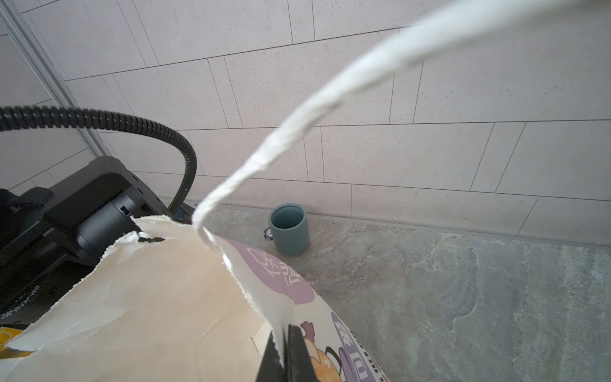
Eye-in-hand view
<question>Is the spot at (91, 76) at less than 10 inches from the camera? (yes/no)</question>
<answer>No.</answer>
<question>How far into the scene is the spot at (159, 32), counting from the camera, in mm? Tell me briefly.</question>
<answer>The spot at (159, 32) sits 451 millimetres from the camera.</answer>
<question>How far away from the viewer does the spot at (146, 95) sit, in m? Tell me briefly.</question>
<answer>Looking through the camera, the spot at (146, 95) is about 0.537 metres away.</answer>
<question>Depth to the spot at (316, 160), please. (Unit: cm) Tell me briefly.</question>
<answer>From the lens, the spot at (316, 160) is about 51.7 centimetres away.</answer>
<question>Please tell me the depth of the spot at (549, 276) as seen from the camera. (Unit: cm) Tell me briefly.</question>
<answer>The z-distance from the camera to the spot at (549, 276) is 39.9 centimetres.</answer>
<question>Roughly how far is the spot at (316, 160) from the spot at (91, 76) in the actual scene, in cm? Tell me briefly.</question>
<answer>The distance from the spot at (316, 160) to the spot at (91, 76) is 57.7 centimetres.</answer>
